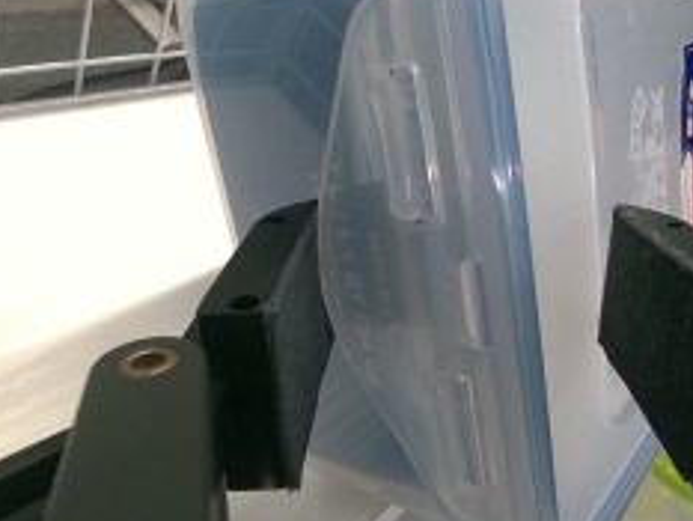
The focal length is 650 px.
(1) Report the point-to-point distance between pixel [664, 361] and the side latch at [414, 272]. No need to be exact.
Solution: 4 centimetres
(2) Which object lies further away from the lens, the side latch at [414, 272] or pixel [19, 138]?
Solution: pixel [19, 138]
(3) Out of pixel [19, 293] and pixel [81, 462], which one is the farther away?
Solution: pixel [19, 293]
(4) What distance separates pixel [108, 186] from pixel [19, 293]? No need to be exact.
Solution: 11 centimetres
